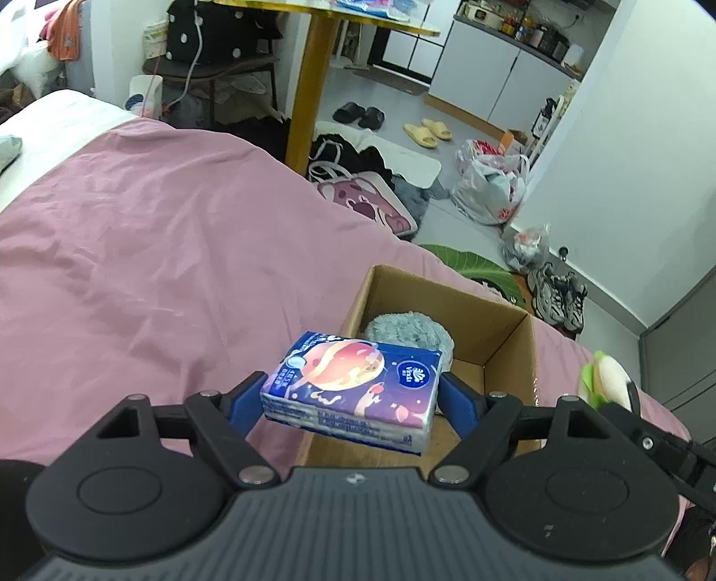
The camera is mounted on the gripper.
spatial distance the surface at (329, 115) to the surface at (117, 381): 174.4 cm.
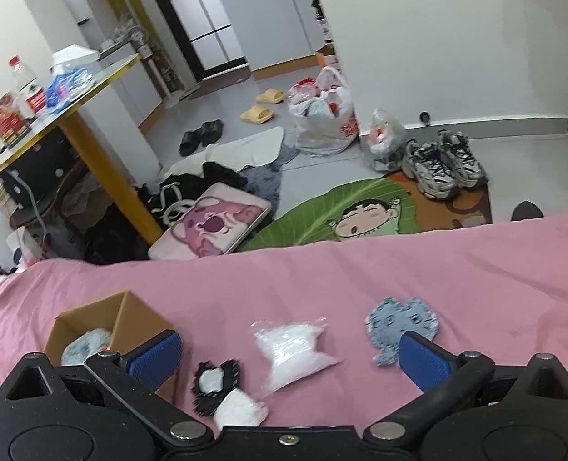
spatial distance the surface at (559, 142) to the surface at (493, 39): 48.0 cm.
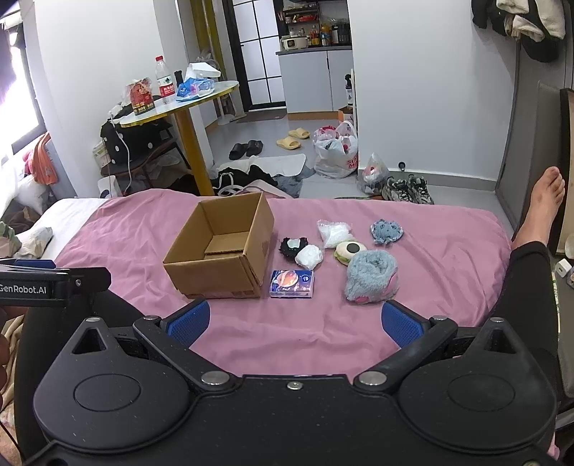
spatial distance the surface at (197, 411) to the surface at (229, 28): 350.4 cm.
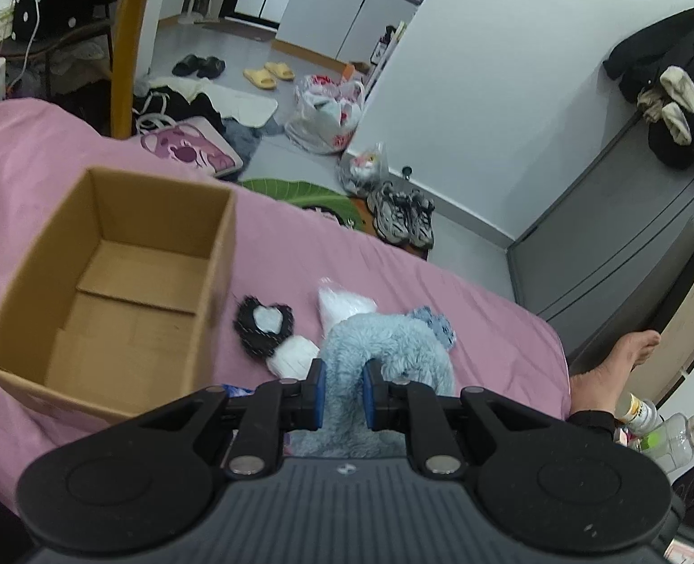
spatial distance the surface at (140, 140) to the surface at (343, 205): 73.7 cm.
